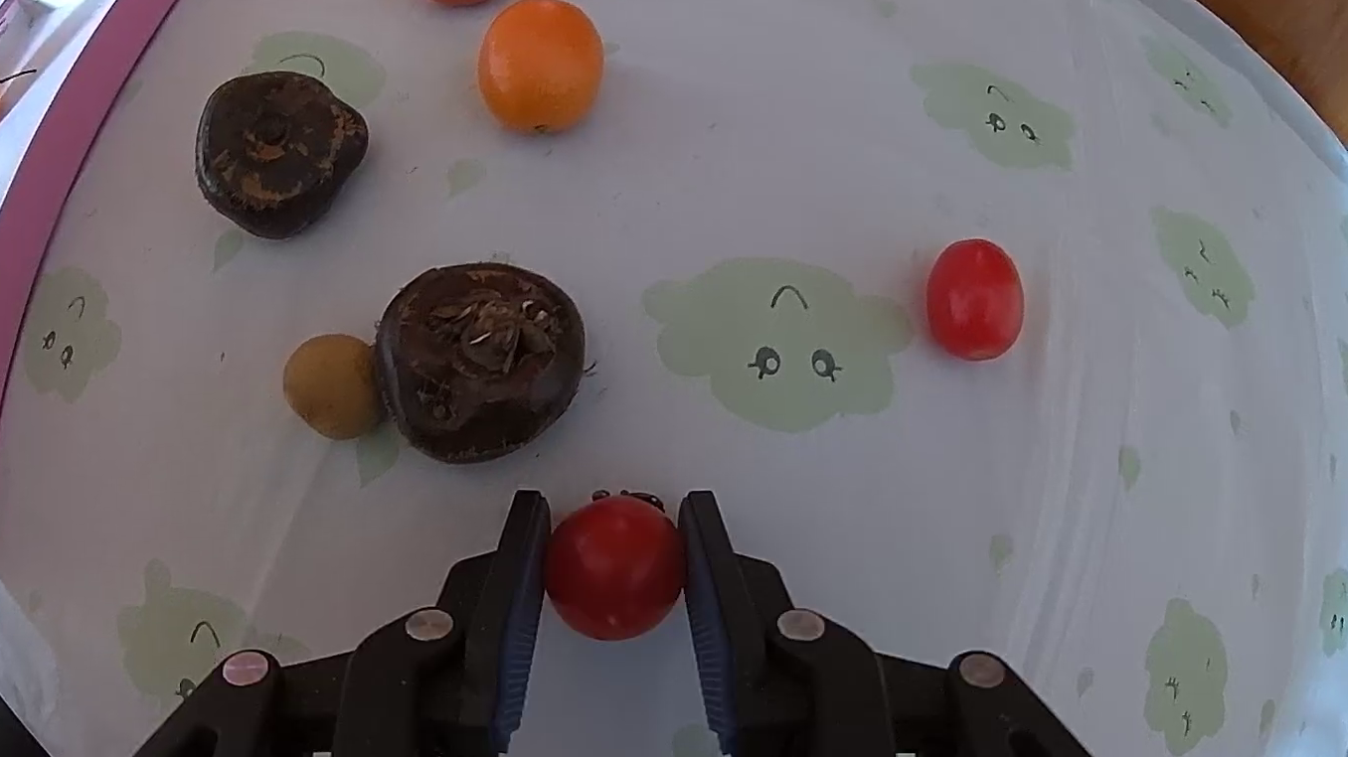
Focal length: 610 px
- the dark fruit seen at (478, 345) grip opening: 44 mm
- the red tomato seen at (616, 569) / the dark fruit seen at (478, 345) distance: 52 mm
